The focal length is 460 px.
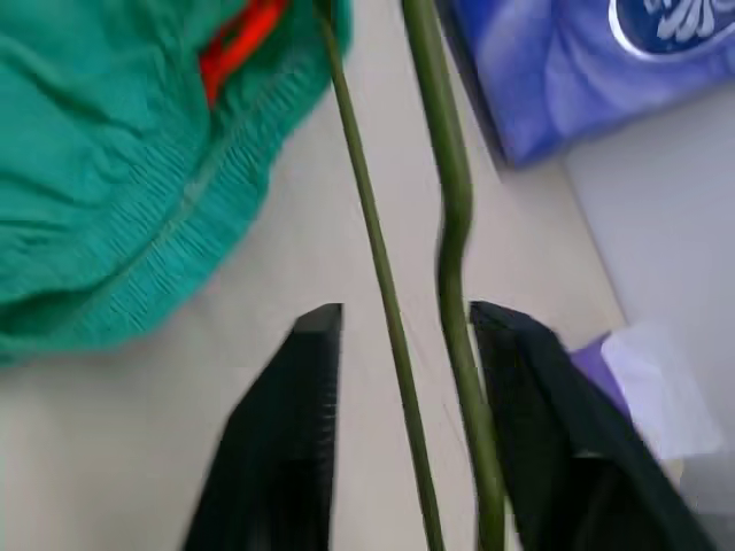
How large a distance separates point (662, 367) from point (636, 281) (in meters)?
0.231

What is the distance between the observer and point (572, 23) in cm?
40.1

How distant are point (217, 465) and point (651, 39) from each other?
0.481 m

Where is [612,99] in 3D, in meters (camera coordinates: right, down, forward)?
(0.224, -0.158, 0.401)

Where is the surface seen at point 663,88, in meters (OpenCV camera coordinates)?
(0.262, -0.163, 0.390)

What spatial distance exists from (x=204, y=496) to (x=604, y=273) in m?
0.644

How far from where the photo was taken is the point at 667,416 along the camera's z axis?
380mm

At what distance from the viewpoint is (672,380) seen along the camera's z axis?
0.384 meters

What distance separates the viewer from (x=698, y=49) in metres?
0.379

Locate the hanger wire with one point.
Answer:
(450, 207)

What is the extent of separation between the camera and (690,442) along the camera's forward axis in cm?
37.9

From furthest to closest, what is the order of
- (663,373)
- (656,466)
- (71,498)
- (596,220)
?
1. (596,220)
2. (663,373)
3. (71,498)
4. (656,466)

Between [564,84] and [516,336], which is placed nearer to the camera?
[516,336]

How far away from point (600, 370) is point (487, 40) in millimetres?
319

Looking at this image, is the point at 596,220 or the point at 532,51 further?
the point at 596,220

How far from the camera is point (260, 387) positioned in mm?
69

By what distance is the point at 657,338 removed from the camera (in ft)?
1.254

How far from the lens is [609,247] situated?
58.8 cm

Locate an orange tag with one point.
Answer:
[234, 40]
